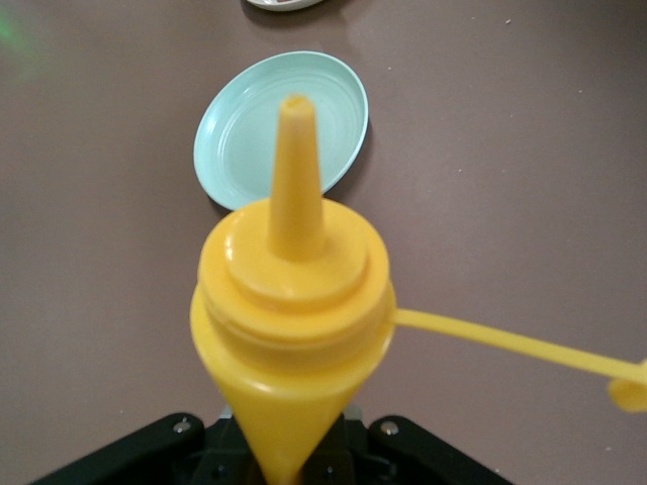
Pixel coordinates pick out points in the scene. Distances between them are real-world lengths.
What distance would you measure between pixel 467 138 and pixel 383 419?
318 millimetres

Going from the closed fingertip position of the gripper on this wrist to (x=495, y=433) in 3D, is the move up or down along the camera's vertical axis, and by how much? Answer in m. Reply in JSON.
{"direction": "down", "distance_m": 0.079}

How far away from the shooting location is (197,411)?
1.181 feet

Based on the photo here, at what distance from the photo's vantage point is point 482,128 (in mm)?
366

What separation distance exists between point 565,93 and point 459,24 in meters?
0.138

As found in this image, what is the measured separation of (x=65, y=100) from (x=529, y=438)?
2.367 ft

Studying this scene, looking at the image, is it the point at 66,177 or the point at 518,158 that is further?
the point at 66,177

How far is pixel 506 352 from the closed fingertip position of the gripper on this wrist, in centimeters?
20.3

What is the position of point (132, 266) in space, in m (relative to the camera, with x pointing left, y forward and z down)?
(0.219, 0.442, 0.025)

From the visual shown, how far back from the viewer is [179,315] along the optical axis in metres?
0.401

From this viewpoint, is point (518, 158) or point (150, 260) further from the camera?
point (150, 260)

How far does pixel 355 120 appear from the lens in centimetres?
39.8

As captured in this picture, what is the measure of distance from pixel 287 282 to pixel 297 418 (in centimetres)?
3.7

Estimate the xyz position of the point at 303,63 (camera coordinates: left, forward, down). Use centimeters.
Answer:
(2.5, 43.6, -20.3)

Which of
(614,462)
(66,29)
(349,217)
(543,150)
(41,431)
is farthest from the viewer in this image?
(66,29)

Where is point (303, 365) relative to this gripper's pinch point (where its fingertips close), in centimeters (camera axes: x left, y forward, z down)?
(-0.6, -7.8, -3.3)

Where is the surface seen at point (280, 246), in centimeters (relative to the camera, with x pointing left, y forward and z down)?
(1.0, 8.4, 0.0)

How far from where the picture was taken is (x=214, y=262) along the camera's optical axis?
3.42 inches

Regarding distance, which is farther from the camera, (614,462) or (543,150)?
(543,150)

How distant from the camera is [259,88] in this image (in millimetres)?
456

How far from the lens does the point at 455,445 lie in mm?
288

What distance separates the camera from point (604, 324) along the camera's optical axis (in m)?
0.285

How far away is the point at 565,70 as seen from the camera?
36.0 cm

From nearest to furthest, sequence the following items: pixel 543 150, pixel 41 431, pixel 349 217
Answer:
pixel 349 217 < pixel 543 150 < pixel 41 431

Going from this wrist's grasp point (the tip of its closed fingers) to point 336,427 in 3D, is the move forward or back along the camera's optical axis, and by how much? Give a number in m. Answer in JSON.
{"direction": "back", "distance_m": 0.053}

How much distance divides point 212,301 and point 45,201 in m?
0.573

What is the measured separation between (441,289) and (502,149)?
0.466 feet
